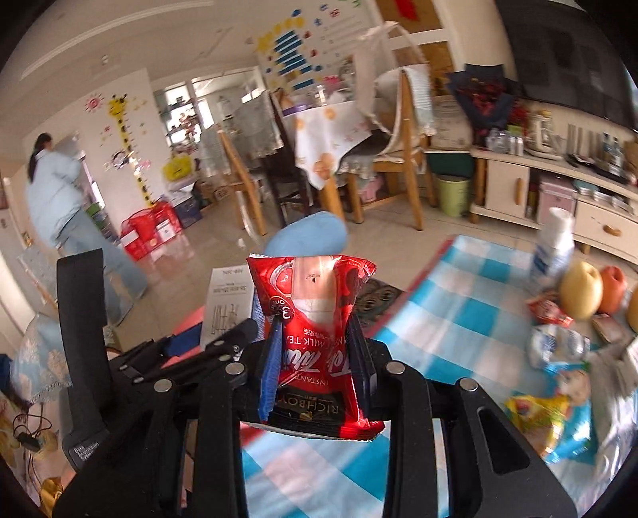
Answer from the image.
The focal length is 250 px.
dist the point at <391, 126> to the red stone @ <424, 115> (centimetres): not in the image
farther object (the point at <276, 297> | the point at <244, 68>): point at <244, 68>
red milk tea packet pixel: <315, 319>
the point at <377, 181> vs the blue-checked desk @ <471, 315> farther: point at <377, 181>
